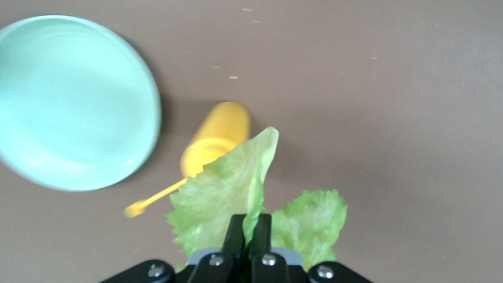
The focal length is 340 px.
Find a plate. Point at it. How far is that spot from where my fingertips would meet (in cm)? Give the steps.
Where the fingertips would meet: pixel (252, 235), depth: about 16.4 cm
Plate: pixel (74, 102), depth: about 39.3 cm
Ahead = object depth - fingertip depth = 39.3 - 16.4 = 22.9 cm
Right of the fingertips: about -22.0 cm
Down from the fingertips: about -6.9 cm
Distance = sqrt(ahead^2 + right^2 + down^2) = sqrt(22.9^2 + (-22.0)^2 + (-6.9)^2) = 32.5 cm
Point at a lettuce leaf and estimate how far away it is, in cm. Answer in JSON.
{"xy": [226, 189], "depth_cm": 17.4}
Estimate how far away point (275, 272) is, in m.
0.110
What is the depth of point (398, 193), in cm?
43.8
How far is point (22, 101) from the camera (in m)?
0.390
